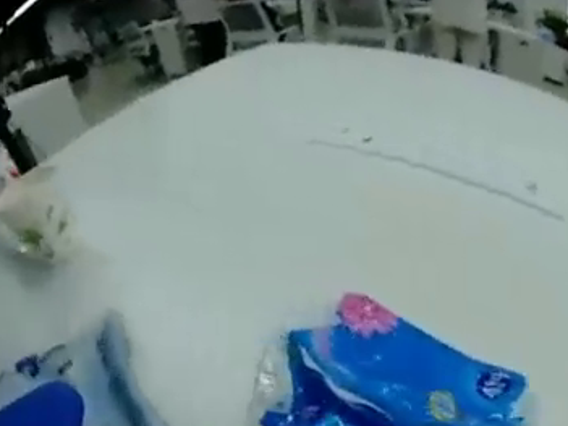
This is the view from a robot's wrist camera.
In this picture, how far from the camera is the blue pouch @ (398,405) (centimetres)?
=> Roughly 13.6 centimetres.
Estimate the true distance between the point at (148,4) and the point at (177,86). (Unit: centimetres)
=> Close to 414.5 centimetres.
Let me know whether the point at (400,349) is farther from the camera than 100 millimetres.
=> Yes
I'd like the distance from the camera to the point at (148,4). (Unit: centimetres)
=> I'd estimate 365.1 centimetres.
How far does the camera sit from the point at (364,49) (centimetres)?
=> I'd estimate 83.8 centimetres.
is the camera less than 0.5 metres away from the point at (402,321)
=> Yes
